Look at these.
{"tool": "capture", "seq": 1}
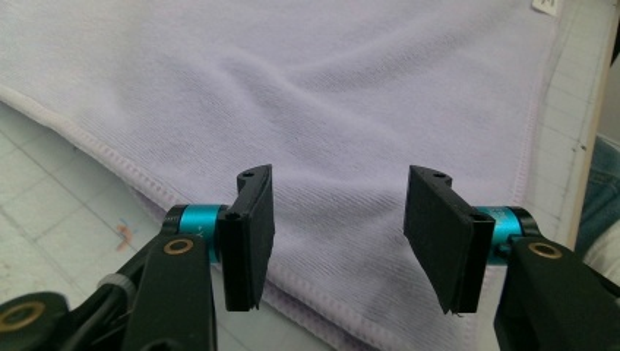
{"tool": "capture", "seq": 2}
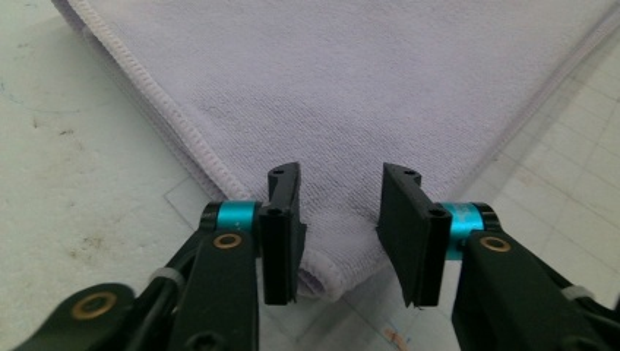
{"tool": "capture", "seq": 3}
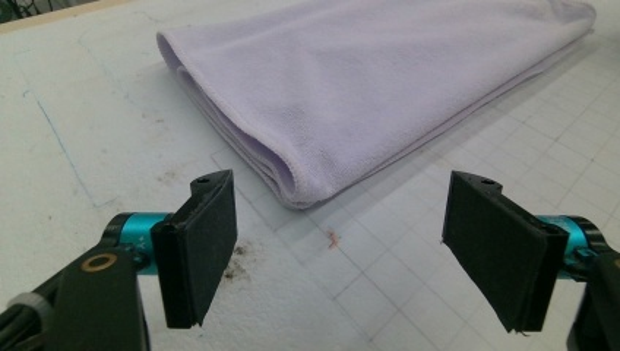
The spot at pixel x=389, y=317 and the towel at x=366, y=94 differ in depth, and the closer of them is the spot at pixel x=389, y=317.
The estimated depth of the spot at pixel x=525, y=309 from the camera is 7 centimetres.
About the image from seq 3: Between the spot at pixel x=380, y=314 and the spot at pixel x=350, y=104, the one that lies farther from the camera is the spot at pixel x=350, y=104.
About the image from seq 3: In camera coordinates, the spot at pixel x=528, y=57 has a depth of 26 centimetres.
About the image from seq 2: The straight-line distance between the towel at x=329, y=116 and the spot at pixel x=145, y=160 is 8 centimetres.
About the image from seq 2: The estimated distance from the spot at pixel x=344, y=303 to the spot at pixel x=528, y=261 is 6 centimetres.
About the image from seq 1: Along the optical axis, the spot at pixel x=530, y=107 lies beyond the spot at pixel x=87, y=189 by 5 centimetres.
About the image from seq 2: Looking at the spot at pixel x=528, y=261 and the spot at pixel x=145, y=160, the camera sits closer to the spot at pixel x=528, y=261.
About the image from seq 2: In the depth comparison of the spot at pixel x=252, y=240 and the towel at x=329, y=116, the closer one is the spot at pixel x=252, y=240.
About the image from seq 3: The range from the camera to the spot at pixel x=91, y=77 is 26 centimetres.
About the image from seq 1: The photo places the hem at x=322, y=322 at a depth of 11 centimetres.
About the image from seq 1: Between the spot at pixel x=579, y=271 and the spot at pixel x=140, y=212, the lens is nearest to the spot at pixel x=579, y=271.
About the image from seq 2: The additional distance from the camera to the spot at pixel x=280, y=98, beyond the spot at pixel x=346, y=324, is 3 centimetres.
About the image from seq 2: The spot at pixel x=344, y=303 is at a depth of 10 centimetres.
